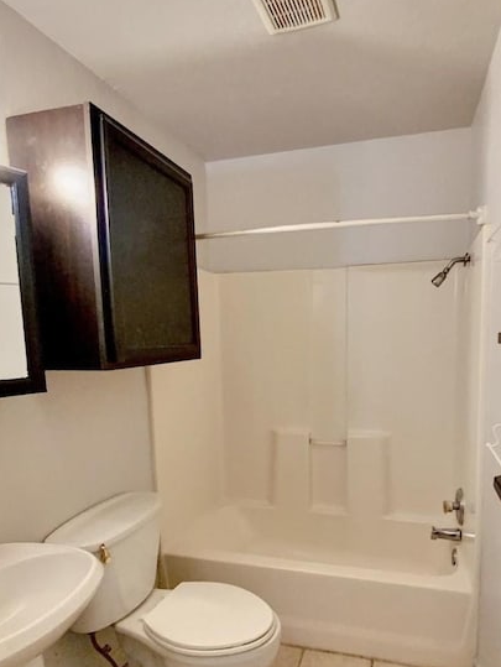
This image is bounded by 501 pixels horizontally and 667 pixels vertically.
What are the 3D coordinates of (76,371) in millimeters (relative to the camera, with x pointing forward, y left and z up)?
(1630, 622, -156)

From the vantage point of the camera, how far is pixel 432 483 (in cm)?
220

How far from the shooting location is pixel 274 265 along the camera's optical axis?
102 inches

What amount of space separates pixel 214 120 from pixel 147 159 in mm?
661

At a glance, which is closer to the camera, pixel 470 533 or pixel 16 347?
pixel 16 347

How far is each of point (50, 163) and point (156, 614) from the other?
59.3 inches

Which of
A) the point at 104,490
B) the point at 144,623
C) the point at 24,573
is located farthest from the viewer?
the point at 104,490

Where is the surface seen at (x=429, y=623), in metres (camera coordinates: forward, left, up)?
(1.55, -0.74, -1.19)

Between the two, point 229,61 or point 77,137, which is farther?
point 229,61

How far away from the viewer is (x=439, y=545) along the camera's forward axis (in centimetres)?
201

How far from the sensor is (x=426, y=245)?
2.30 meters

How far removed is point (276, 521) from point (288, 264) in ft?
4.98

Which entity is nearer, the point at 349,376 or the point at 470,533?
the point at 470,533

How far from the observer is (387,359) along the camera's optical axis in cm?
233

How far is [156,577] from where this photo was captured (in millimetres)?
1784

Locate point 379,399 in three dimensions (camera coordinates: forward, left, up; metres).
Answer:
(2.34, -0.73, -0.38)

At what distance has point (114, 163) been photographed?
1506mm

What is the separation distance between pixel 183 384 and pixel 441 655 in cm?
170

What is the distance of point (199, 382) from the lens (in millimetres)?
2422

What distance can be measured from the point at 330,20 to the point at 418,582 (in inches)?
80.5

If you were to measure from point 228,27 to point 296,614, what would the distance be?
2.25m

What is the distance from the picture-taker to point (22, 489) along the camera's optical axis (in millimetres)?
1385

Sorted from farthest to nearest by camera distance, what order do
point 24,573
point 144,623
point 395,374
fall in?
point 395,374 > point 144,623 > point 24,573
